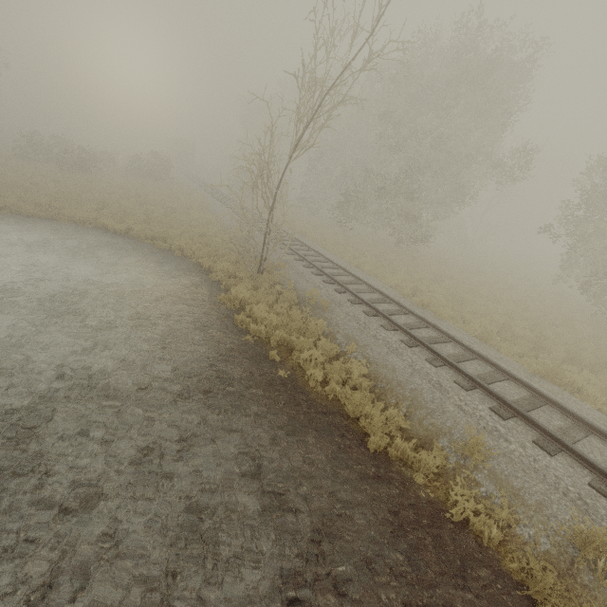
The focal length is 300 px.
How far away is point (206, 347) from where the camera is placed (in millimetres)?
8398

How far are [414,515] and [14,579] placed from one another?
18.2 ft

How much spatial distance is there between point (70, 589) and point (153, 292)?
335 inches

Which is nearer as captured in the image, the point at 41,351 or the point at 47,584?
the point at 47,584

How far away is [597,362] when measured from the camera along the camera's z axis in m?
12.2

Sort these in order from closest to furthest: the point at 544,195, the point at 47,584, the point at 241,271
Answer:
the point at 47,584, the point at 241,271, the point at 544,195

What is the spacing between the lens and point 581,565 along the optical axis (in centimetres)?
427

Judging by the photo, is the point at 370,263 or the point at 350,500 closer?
the point at 350,500

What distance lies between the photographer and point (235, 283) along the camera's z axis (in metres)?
11.6

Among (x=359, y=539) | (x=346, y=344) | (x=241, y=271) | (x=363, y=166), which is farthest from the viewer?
(x=363, y=166)

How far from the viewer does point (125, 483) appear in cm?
478

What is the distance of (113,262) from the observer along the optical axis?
1253 cm

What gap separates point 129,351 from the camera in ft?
25.1

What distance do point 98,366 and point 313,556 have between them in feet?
19.4

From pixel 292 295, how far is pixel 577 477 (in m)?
8.73

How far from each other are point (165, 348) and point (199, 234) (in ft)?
38.5

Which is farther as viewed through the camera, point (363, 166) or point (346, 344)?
point (363, 166)

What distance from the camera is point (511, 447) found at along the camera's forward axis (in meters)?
6.30

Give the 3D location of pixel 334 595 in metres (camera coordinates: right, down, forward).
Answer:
(0.41, 3.85, 4.01)

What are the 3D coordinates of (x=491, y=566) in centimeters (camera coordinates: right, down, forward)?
(291, 406, 468)
